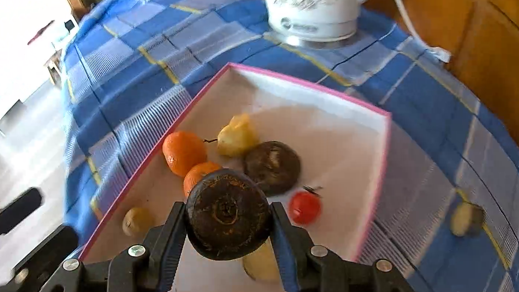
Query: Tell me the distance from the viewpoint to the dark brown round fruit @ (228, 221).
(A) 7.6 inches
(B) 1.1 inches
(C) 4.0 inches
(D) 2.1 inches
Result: C
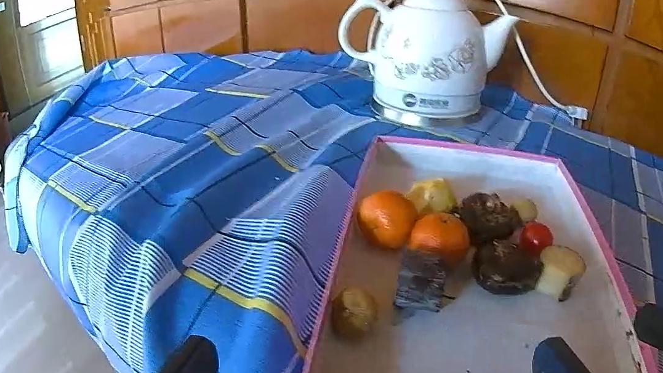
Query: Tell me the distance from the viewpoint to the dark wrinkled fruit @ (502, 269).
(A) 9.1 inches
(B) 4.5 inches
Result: A
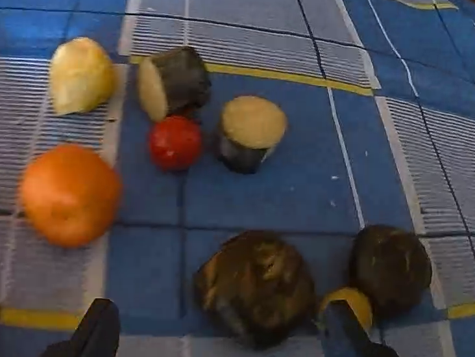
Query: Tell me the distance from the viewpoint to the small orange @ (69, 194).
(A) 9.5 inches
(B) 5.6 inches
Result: B
